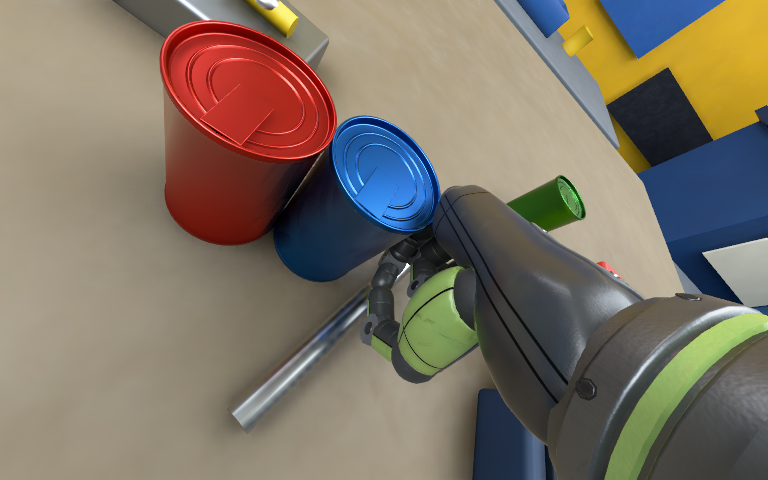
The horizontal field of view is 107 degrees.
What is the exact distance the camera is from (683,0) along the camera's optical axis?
70.34 inches

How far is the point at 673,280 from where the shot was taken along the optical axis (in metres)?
0.75

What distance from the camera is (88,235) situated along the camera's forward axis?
0.13 metres

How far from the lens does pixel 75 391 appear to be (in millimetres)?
114

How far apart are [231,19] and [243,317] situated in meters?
0.19

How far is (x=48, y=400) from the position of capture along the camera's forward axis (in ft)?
0.36

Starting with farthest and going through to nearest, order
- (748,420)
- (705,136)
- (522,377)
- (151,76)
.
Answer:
(705,136) → (151,76) → (522,377) → (748,420)

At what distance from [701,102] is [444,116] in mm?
3131

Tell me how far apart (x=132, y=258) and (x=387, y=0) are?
44.5cm

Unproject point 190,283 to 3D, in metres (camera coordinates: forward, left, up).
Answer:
(0.149, 0.101, -0.023)

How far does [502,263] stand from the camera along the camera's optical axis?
8.6cm

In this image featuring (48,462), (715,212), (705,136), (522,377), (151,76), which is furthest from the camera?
(705,136)

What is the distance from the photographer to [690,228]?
5.875 ft

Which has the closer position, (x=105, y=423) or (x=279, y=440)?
(x=105, y=423)

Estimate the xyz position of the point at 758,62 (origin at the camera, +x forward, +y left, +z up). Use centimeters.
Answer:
(194.9, -255.4, 121.0)

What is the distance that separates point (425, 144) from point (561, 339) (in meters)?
0.29

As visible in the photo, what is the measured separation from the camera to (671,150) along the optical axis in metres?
2.49

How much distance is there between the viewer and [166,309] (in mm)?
140

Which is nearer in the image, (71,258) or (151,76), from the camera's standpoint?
(71,258)

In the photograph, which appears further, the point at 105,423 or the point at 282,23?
the point at 282,23

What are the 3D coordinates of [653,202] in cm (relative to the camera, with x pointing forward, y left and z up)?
(205.1, -193.4, 26.9)

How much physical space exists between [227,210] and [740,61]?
335.2 cm

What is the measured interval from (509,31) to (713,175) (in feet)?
6.98
